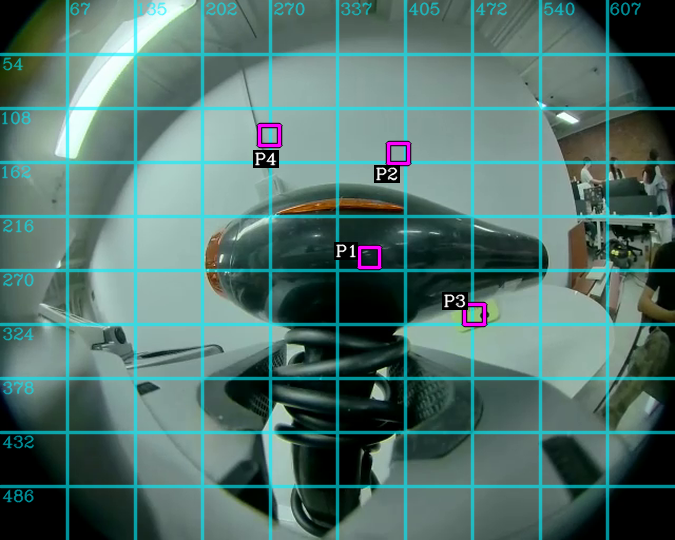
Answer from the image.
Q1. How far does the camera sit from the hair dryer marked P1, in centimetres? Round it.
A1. 5 cm

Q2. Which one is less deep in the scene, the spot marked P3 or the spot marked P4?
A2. the spot marked P3

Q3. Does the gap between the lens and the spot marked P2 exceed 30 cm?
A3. yep

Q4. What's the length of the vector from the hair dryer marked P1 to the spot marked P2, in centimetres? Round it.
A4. 63 cm

